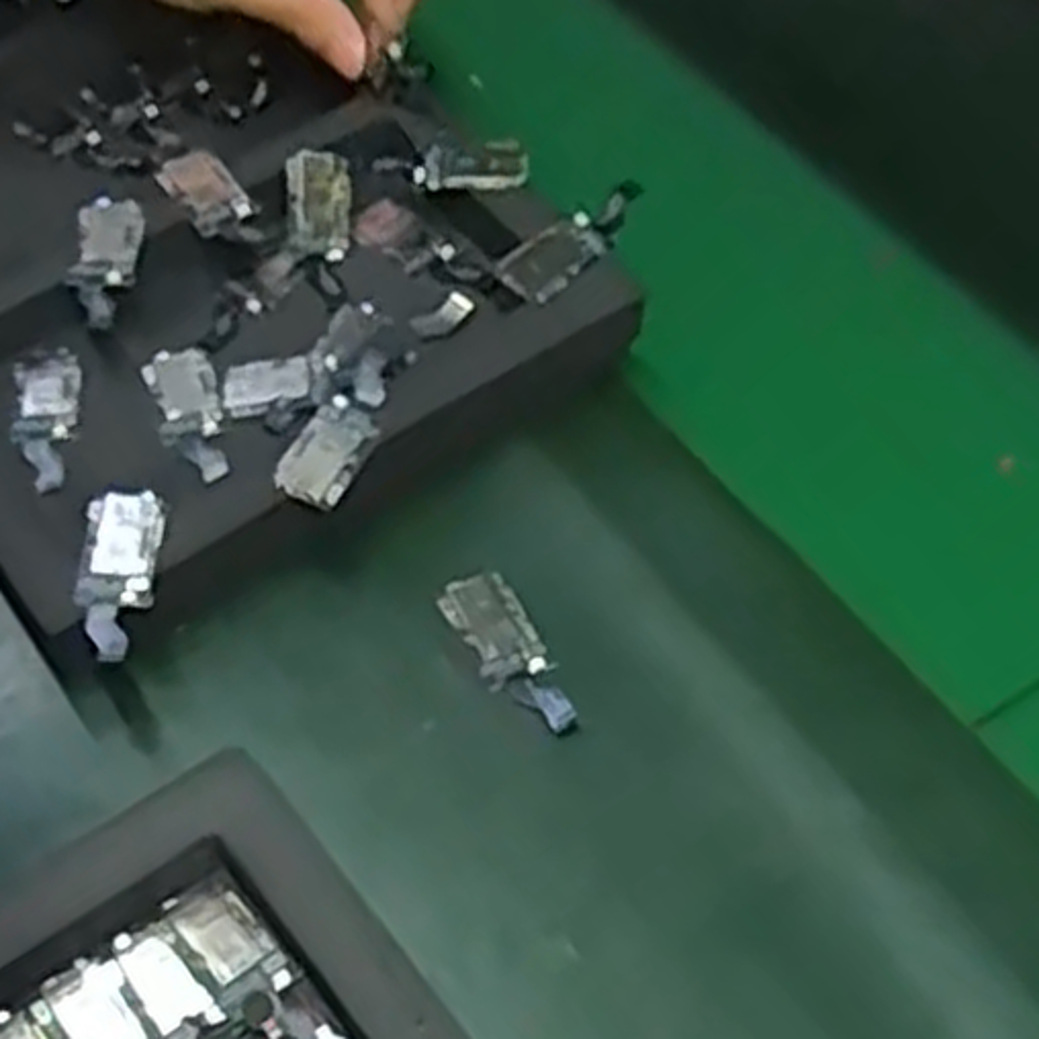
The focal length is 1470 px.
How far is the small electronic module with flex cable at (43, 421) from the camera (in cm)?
48.7
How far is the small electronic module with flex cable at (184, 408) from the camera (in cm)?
49.4
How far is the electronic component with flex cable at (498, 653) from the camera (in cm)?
44.5
